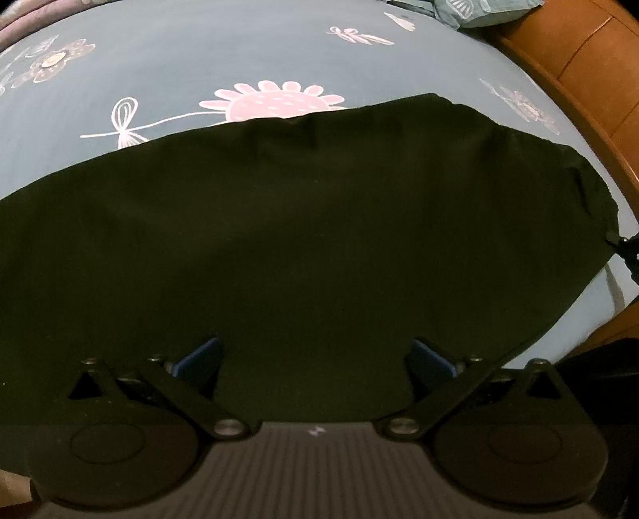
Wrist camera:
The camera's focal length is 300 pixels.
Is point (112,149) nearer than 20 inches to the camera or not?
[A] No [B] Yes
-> B
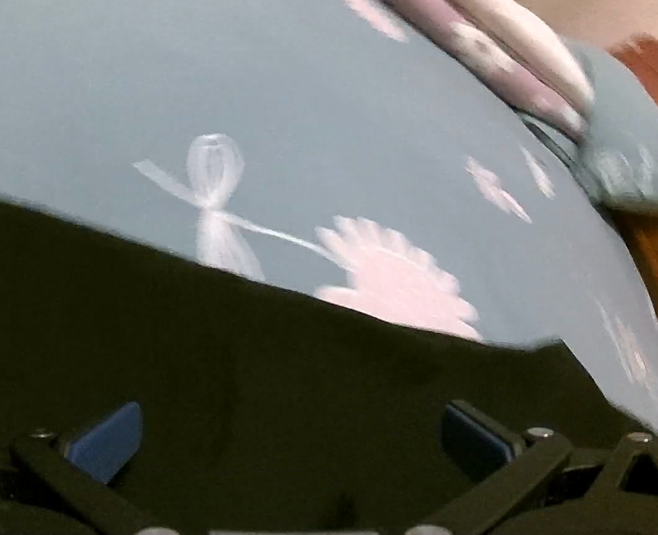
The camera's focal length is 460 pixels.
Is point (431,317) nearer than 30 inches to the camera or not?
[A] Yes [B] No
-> A
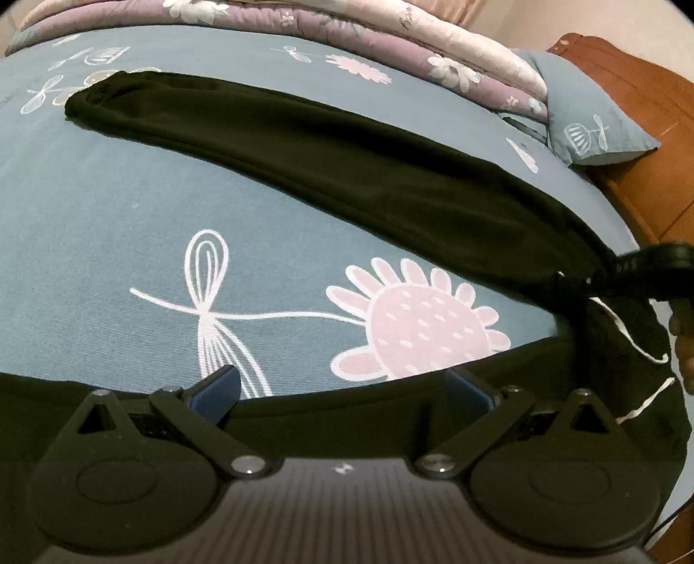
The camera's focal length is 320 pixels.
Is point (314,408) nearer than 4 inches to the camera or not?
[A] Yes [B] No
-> B
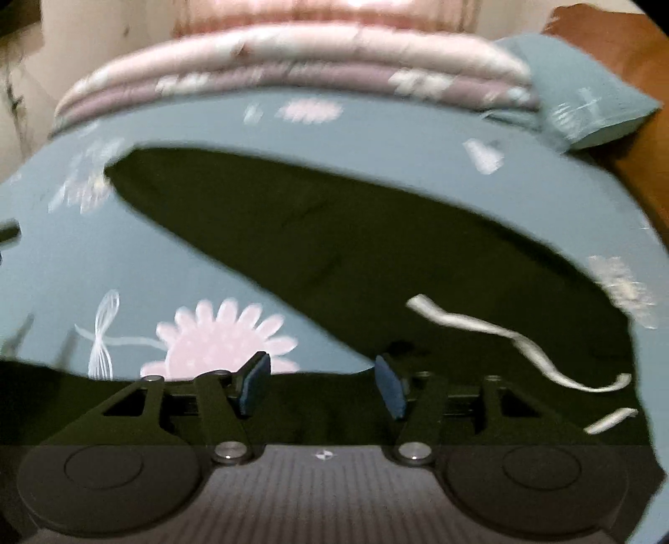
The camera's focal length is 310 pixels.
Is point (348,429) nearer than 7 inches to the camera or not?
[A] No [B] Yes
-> A
